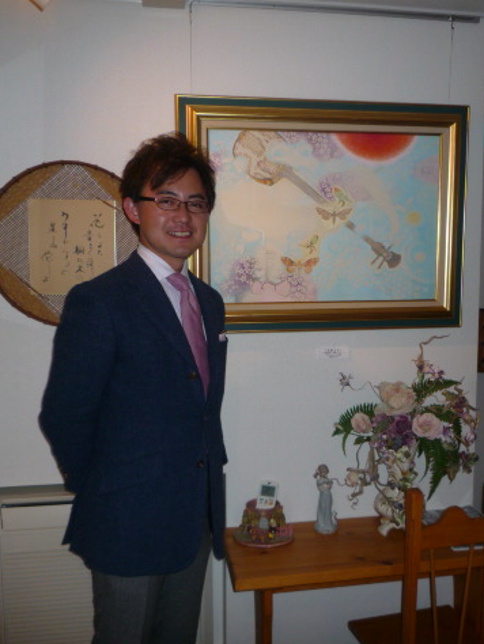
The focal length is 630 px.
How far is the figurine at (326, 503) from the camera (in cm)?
196.3
